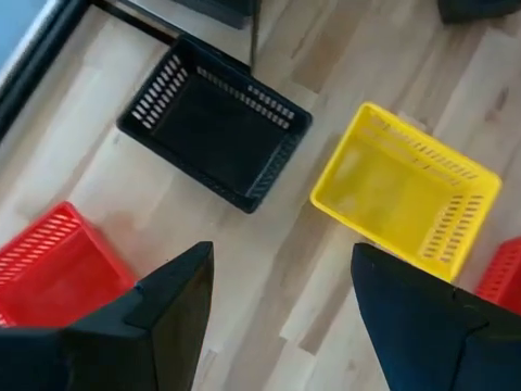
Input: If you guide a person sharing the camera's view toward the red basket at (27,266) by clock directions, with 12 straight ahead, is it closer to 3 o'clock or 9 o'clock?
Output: 9 o'clock
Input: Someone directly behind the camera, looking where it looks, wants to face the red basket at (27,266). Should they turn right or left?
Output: left
